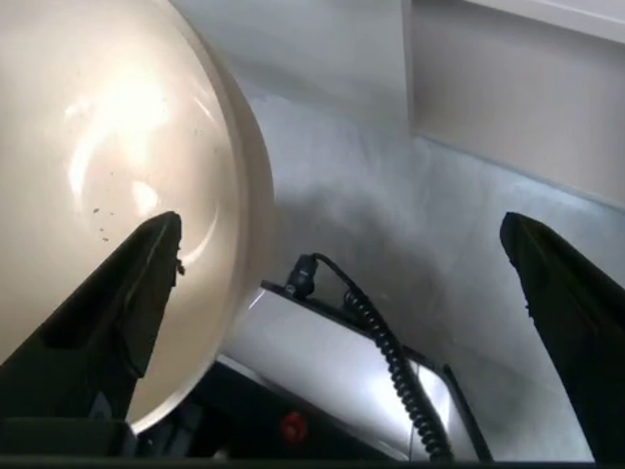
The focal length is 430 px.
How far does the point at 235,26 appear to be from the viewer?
0.492m

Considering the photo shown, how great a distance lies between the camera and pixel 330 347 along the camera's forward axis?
45.7cm

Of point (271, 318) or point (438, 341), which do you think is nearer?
point (271, 318)

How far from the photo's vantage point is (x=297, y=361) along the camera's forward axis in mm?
471

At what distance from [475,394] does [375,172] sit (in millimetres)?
371

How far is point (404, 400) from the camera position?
0.384 meters

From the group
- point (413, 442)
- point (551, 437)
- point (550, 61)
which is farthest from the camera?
point (551, 437)

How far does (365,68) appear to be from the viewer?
1.428 ft

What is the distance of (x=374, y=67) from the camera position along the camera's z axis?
0.425 meters

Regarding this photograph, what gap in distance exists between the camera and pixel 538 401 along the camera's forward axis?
2.005 ft

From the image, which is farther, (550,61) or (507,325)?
(507,325)

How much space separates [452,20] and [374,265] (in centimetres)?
43.8

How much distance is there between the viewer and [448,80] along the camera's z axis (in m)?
0.383

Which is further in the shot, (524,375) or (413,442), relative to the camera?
(524,375)

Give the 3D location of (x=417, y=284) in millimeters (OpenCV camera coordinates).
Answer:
(164, 78, 670)

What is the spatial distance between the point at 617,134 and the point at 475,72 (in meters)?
0.127

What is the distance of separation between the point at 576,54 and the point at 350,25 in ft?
0.580

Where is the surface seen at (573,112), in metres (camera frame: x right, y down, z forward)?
(0.212, -0.099, 0.345)

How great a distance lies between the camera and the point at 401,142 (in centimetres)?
69.0

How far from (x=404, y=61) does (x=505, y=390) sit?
49.4cm

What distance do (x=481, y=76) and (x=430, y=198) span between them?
1.071 feet

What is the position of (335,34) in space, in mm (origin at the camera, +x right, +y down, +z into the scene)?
(21, -187, 395)

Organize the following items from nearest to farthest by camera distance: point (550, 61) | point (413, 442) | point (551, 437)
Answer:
point (550, 61) < point (413, 442) < point (551, 437)
